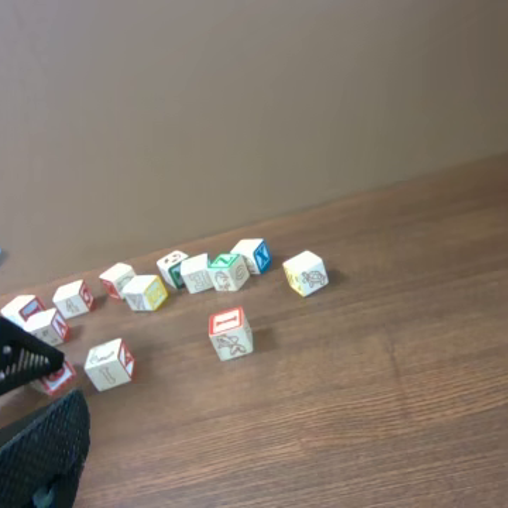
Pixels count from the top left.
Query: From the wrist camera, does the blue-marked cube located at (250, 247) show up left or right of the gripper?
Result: left
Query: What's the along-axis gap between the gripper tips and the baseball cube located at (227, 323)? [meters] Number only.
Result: 0.259
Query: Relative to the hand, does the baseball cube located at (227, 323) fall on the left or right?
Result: left
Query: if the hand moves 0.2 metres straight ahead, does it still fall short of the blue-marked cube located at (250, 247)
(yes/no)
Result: yes
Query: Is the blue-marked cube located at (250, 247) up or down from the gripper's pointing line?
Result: down
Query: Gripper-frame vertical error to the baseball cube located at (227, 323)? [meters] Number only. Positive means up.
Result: -0.147
